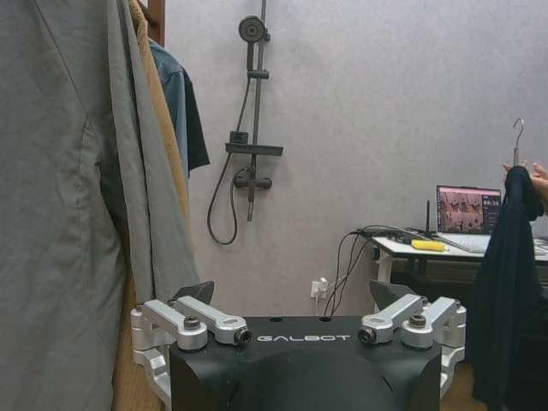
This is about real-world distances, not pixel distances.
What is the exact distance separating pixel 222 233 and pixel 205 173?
32.0 centimetres

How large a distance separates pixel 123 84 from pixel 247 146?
1248mm

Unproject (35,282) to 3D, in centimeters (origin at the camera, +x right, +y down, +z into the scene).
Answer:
(-23.4, 7.1, 32.6)

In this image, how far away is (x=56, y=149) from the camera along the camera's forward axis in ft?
1.06

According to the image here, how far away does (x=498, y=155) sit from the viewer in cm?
177.7

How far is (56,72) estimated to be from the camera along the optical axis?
1.039 ft

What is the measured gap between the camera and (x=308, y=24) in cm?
165.0

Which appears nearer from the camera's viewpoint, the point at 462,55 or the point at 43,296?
the point at 43,296

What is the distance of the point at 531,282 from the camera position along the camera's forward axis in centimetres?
95.6

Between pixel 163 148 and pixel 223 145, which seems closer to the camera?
pixel 163 148

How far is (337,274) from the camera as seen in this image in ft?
5.89

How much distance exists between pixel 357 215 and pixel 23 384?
160.8 cm

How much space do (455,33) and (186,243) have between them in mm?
1880

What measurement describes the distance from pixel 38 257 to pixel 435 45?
6.324 ft

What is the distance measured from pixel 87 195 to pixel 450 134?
6.011ft

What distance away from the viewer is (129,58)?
1.191 feet

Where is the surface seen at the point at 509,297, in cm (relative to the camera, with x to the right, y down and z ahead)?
(64.6, 24.0, 92.6)

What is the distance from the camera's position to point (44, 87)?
315 mm

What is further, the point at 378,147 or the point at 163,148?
the point at 378,147

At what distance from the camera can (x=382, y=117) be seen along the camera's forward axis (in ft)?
5.65

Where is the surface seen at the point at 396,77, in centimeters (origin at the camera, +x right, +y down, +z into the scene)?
(61.5, -67.6, 170.0)
